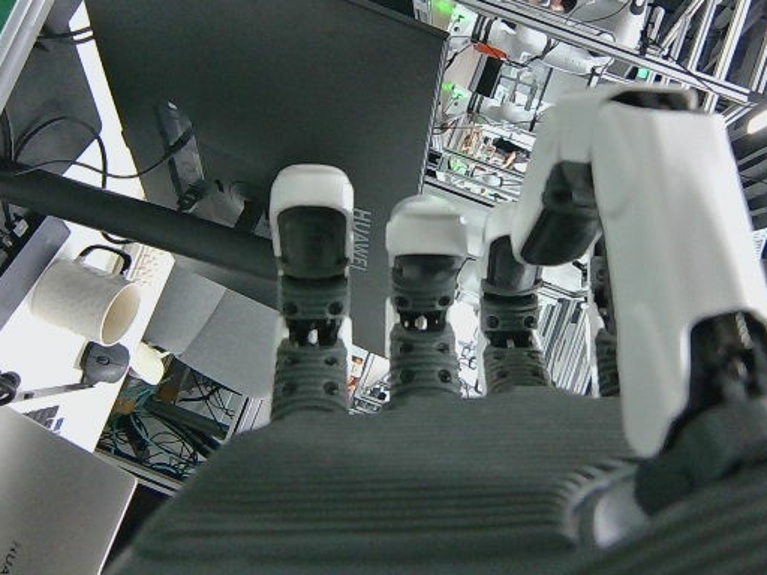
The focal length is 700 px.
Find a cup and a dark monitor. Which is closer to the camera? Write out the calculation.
Cup: pixel (90, 301), depth ≈ 82.5 cm
Dark monitor: pixel (283, 69), depth ≈ 55.7 cm
Depths: 55.7 < 82.5
Closer to the camera: dark monitor
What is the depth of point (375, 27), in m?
0.498
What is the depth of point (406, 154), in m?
0.583
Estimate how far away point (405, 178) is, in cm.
60.7
